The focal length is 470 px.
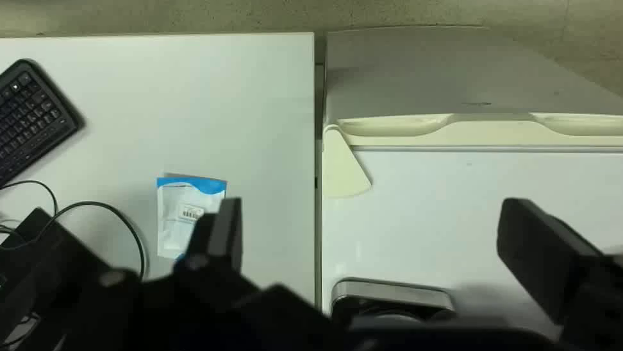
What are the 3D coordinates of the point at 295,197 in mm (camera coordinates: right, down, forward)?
(-34, 44, 951)

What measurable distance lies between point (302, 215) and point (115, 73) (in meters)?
0.456

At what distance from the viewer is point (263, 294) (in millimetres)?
95

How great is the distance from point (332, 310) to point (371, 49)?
0.675 m

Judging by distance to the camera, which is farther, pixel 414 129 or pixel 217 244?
pixel 414 129

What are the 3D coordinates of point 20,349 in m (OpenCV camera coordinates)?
(-0.603, 0.360, 0.949)

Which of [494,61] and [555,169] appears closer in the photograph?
[555,169]

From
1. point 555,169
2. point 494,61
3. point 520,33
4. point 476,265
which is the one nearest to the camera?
point 555,169

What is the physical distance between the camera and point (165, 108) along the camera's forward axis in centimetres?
88.0

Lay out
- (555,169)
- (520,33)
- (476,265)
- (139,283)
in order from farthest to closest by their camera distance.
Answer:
(520,33), (476,265), (555,169), (139,283)

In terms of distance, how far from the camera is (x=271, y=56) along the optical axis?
832 mm

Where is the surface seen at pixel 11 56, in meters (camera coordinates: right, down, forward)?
(-0.566, -0.225, 0.853)

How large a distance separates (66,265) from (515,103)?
0.963m

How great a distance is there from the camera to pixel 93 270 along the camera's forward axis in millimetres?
1040

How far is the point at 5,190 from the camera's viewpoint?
977 millimetres

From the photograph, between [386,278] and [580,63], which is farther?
[580,63]

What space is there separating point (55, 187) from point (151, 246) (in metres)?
0.236

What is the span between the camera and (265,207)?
0.964 metres

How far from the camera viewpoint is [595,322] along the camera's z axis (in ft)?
0.308

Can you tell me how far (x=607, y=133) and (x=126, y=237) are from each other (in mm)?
900

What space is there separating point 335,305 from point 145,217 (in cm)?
45.0

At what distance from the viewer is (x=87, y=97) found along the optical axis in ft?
2.887

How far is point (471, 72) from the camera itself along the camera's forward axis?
0.913 m
